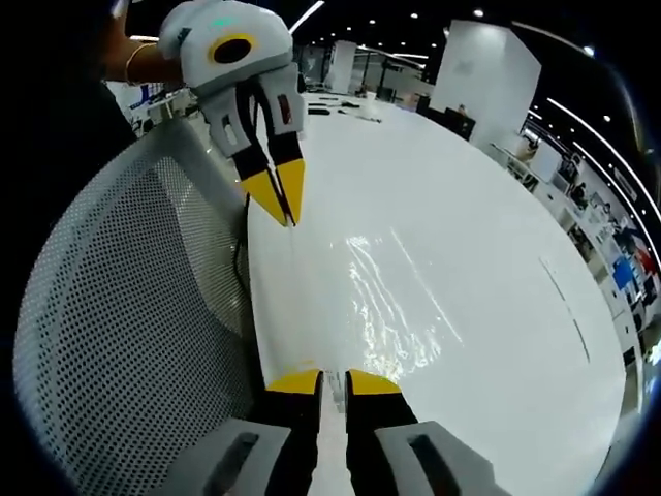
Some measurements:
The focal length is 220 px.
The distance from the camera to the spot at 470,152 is 31.0 inches.
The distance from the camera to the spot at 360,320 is 8.0 inches.
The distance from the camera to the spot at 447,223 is 13.1 inches.
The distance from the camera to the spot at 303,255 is 9.7 inches.
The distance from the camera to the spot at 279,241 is 10.0 inches.
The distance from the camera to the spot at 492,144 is 64.9 inches.
